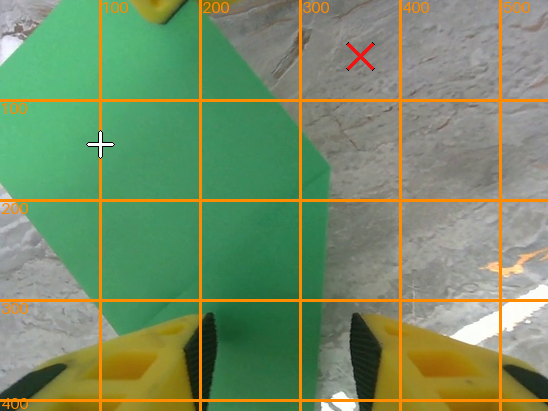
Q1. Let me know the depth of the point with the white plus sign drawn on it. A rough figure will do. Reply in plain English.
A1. I'd estimate 4 inches.

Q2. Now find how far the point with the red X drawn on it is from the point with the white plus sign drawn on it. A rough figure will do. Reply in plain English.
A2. About 4 inches.

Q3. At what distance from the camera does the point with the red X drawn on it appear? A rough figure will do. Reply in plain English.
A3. Roughly 5 inches from the viewpoint.

